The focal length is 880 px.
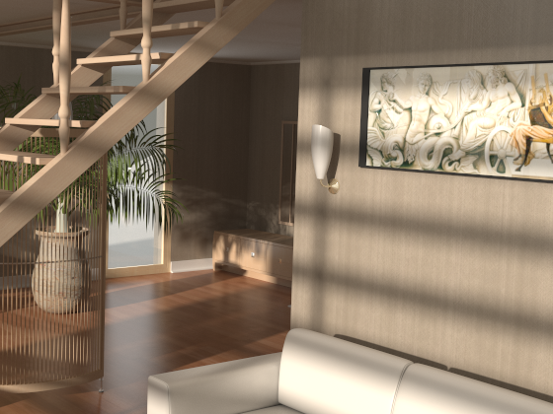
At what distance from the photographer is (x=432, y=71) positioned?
4.00m

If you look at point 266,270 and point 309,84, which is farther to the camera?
point 266,270

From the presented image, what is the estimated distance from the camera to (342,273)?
14.8 feet

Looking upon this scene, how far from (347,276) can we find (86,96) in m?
4.40

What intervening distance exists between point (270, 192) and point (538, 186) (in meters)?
6.55

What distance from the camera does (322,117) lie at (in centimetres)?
457

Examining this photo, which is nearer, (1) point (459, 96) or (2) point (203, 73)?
(1) point (459, 96)

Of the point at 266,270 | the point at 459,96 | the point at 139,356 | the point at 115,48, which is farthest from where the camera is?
the point at 266,270

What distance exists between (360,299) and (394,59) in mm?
1192

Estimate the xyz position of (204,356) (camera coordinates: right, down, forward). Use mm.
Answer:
(-522, 1089, 6367)

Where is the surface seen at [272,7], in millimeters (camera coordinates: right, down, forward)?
(-28, -1197, 5236)

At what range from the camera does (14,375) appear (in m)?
5.70

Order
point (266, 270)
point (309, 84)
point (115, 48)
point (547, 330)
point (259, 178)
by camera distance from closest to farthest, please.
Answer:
point (547, 330)
point (309, 84)
point (115, 48)
point (266, 270)
point (259, 178)

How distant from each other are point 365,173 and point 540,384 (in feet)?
4.27

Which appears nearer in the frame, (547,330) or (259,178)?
(547,330)

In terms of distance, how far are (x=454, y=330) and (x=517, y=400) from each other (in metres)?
0.74

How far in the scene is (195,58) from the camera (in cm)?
424

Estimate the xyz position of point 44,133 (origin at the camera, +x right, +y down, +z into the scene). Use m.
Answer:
(-1.32, -0.42, 4.94)

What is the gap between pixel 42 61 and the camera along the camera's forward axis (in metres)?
8.53

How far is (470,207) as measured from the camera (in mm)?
3888

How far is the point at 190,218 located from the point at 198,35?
573cm

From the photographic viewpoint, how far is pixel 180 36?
726 centimetres

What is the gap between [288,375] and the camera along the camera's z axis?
13.4 feet
